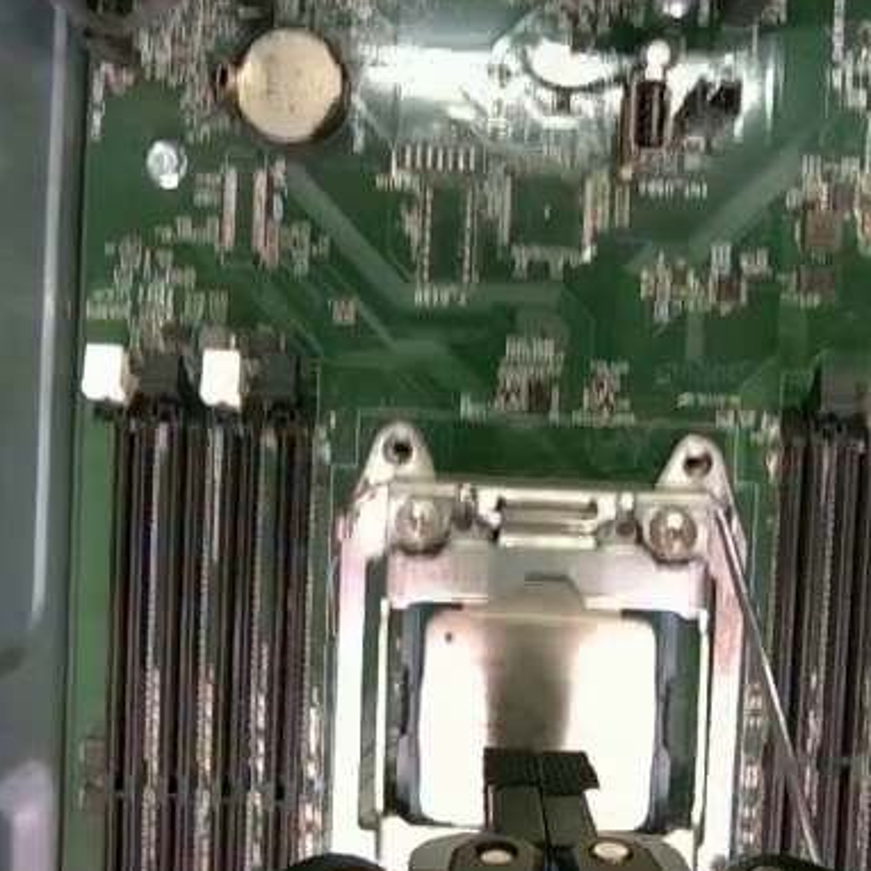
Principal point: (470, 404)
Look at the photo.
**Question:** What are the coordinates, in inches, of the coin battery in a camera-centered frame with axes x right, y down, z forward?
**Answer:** [-1.3, -2.3, 6.5]

